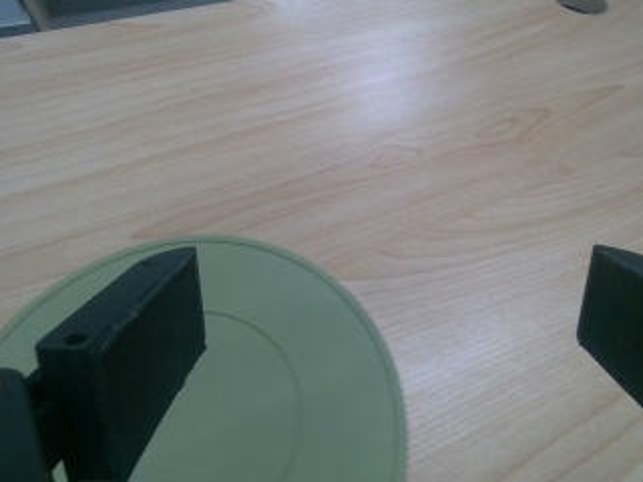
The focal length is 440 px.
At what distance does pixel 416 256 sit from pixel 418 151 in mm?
71

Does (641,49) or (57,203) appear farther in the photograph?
(641,49)

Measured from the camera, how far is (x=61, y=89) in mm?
258

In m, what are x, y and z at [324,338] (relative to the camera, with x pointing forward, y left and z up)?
(0.174, -0.001, -0.039)

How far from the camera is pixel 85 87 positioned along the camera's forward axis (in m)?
0.260

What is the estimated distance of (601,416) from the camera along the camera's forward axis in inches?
6.56

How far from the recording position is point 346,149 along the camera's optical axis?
242 mm

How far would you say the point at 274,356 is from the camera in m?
0.170

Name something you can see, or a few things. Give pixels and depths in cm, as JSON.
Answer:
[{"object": "plate", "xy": [310, 400], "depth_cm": 16.1}]

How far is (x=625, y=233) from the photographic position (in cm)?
21.9

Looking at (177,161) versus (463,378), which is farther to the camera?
(177,161)

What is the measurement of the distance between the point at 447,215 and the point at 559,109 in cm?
12.8

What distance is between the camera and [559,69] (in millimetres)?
299

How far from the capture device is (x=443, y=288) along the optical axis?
0.196 m

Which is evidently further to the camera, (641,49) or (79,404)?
(641,49)

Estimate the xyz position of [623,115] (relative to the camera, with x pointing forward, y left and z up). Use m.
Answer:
(0.275, -0.199, 0.083)

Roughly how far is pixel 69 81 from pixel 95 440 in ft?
0.851

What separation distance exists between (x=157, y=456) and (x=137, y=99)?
0.195 m
